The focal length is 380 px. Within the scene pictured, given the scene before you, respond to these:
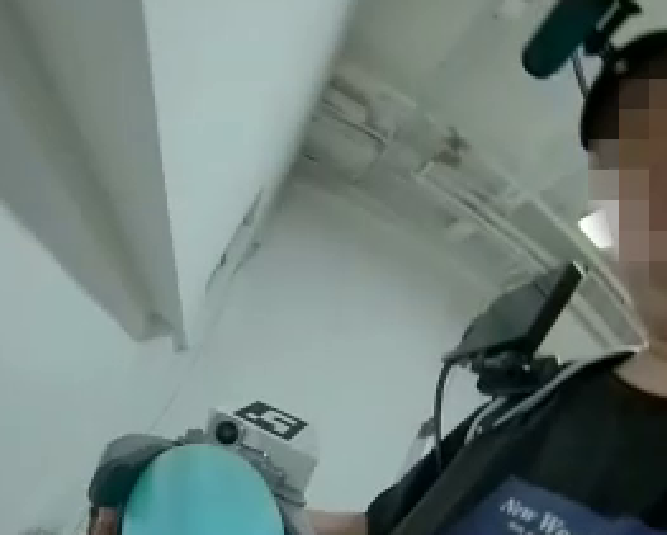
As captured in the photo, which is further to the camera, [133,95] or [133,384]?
[133,384]

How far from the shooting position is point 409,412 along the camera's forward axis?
265.9 cm

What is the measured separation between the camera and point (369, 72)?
83.30 inches

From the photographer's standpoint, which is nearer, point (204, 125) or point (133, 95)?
point (133, 95)

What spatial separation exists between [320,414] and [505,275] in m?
1.934

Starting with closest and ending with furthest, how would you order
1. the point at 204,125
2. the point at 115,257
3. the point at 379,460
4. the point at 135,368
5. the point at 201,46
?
the point at 201,46
the point at 204,125
the point at 115,257
the point at 135,368
the point at 379,460

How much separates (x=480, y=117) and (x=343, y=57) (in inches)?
32.37

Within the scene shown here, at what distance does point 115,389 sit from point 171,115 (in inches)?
56.05

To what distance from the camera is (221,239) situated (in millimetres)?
1390

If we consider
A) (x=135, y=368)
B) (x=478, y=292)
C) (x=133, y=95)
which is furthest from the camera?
(x=478, y=292)

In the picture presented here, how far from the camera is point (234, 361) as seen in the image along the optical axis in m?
2.296

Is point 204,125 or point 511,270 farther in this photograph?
point 511,270

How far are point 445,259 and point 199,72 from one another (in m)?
2.912

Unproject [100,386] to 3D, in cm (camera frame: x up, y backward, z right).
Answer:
(-40.1, -118.2, -84.7)

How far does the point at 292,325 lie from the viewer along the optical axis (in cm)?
253.3

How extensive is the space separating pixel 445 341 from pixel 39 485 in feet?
9.096

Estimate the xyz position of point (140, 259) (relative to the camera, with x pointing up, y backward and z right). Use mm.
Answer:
(43, -950, -496)

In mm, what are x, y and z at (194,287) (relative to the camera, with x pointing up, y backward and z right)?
(-55, -1298, -477)

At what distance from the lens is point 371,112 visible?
2.321 metres

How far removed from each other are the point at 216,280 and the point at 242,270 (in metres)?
0.509

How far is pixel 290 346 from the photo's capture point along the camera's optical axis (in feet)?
8.128

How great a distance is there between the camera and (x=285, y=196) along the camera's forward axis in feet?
9.350

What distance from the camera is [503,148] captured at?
7.941 ft
